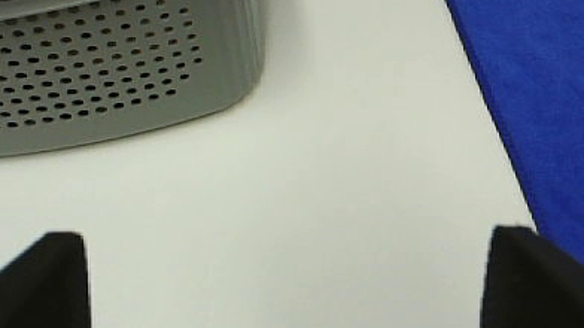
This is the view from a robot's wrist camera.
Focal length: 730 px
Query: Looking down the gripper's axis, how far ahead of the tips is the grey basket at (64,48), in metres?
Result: Still 0.262 metres.
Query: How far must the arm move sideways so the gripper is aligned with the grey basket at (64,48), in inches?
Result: 4.3 inches to the left to line up with the grey basket at (64,48).
